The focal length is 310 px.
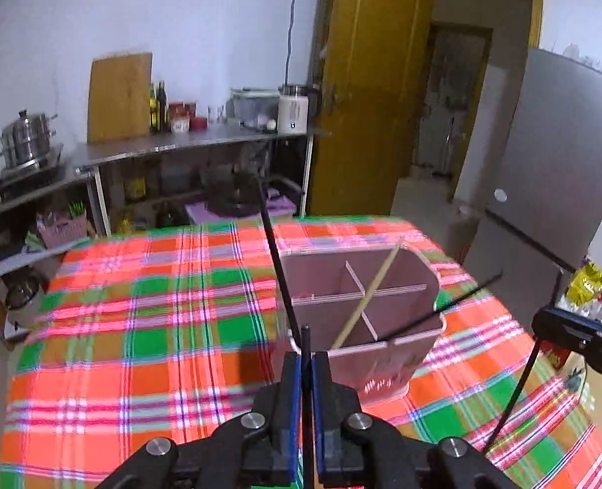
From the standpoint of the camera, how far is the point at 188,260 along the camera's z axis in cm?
48.3

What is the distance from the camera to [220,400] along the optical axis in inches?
10.83

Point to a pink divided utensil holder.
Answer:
(406, 332)

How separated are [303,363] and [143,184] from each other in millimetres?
1526

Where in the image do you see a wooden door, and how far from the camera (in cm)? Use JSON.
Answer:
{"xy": [371, 84], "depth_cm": 160.4}

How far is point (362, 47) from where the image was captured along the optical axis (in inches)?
56.60

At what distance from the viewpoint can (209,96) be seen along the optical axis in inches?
57.86

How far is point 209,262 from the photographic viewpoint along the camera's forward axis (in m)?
0.485

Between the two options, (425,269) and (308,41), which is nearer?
(425,269)

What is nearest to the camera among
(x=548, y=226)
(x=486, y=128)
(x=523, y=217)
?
(x=548, y=226)

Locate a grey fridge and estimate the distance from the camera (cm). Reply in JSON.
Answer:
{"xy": [560, 173], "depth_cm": 80.6}

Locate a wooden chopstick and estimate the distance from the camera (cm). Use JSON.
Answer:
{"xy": [367, 296], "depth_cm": 25.8}

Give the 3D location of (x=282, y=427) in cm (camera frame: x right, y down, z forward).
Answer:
(-0.5, 4.9, 7.1)

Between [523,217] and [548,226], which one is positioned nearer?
[548,226]

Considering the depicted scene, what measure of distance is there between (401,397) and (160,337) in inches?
11.54

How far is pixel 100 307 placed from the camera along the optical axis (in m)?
0.355

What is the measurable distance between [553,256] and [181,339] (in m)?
1.254

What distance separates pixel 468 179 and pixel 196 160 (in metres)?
2.593

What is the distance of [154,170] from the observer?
1390mm

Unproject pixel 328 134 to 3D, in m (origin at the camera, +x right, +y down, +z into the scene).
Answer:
(0.137, -0.567, 1.482)

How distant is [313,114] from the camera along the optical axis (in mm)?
1415

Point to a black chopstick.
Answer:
(307, 431)
